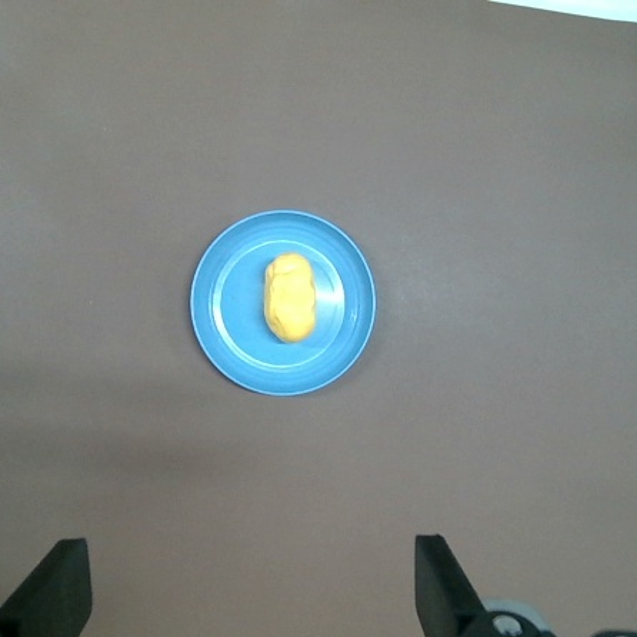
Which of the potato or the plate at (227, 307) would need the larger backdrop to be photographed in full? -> the plate
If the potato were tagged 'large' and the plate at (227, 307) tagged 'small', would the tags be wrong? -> yes
